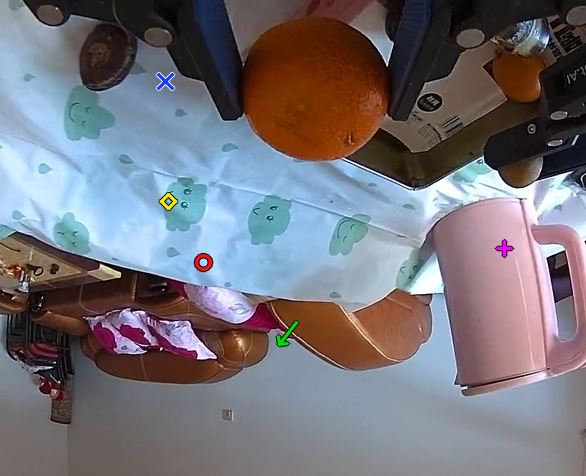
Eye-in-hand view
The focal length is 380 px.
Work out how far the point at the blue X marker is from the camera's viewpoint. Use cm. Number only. 23
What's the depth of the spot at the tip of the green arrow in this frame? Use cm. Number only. 272
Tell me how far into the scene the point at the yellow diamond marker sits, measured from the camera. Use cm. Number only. 35
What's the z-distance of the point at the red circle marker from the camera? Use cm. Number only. 40
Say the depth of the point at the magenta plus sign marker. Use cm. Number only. 37
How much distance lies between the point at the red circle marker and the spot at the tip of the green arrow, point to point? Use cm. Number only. 244
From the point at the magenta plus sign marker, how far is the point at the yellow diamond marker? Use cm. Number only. 36
